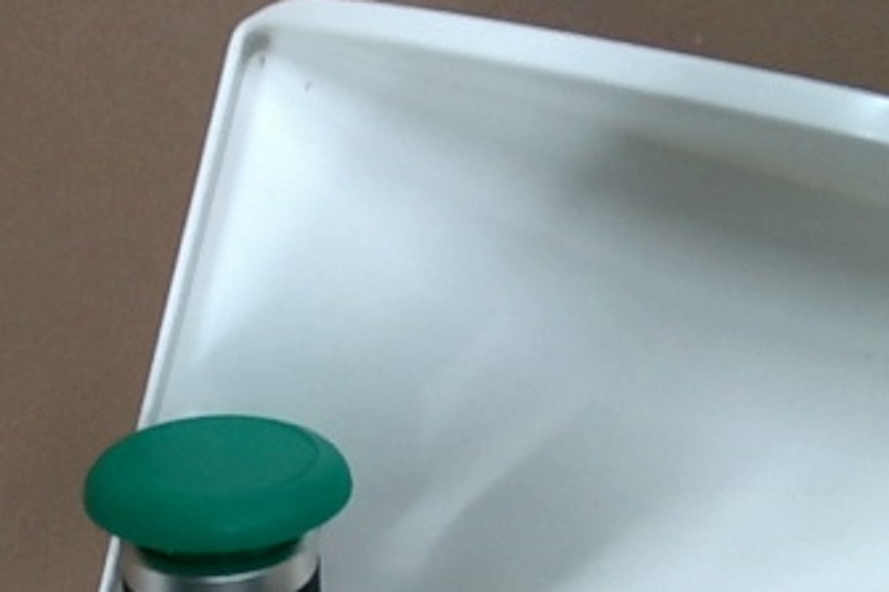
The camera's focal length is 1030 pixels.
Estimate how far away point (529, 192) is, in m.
0.19
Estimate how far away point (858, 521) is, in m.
0.19
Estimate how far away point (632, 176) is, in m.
0.18
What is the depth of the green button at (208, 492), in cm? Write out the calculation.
True size: about 3.7 cm
Edge pixels: (86, 492), (348, 492)
Size in pixels = 348 - 86 = 262 px
Distance = focal length * true size / size in pixels = 1030 * 3.7 / 262 = 14.5 cm
